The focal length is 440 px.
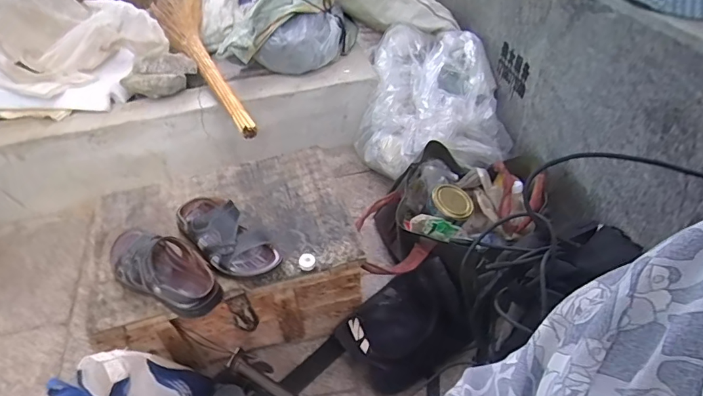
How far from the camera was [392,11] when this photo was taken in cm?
119.0

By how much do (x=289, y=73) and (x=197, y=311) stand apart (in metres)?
0.722

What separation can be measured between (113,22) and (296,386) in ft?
3.358

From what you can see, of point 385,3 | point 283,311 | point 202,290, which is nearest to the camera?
point 202,290

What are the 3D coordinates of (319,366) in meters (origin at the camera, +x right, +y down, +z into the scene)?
(-0.081, 0.431, 1.136)

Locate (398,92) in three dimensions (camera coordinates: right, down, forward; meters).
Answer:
(0.121, -0.274, 1.146)

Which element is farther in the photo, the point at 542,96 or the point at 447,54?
the point at 447,54

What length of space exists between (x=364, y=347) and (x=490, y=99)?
0.639 m

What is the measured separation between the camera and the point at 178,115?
1151 millimetres

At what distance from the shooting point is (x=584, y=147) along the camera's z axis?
0.875 m

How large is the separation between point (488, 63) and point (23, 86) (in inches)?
46.65

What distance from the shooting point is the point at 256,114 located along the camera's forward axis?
3.909 ft

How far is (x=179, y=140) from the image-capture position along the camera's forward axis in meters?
1.189

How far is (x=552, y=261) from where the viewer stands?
1.577ft

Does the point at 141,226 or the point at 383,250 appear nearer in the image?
the point at 141,226

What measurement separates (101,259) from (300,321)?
39.0cm

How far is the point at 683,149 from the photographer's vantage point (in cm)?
68.4

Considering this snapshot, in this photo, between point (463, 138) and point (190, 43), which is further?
point (190, 43)

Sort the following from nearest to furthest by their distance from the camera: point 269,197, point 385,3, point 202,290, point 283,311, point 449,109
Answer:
point 202,290
point 283,311
point 269,197
point 449,109
point 385,3

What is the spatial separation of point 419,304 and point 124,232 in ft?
1.950

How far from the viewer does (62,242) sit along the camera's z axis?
45.08 inches

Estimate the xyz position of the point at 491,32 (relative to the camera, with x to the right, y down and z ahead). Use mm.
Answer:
(342, -405, 1085)

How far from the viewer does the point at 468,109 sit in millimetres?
1051
